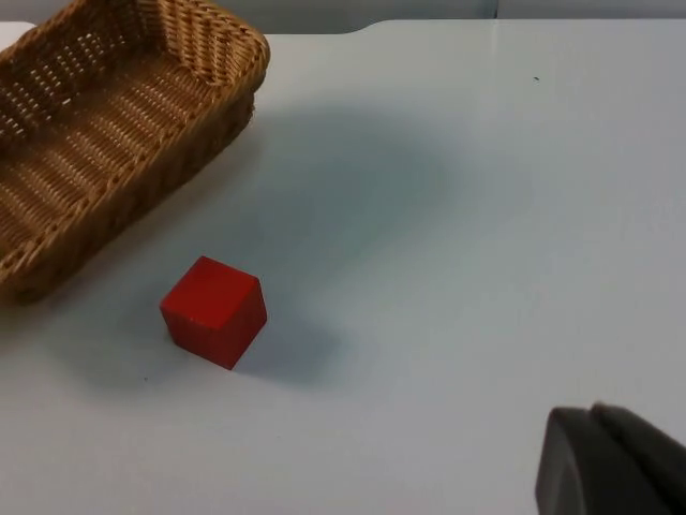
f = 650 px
Which one is deeper in the image, pixel x=432, y=485 or pixel x=77, y=47?
Answer:
Pixel x=77, y=47.
Camera distance of pixel x=615, y=59?
Answer:
0.698 m.
i need the depth for pixel x=681, y=64
Answer:
0.688 m.
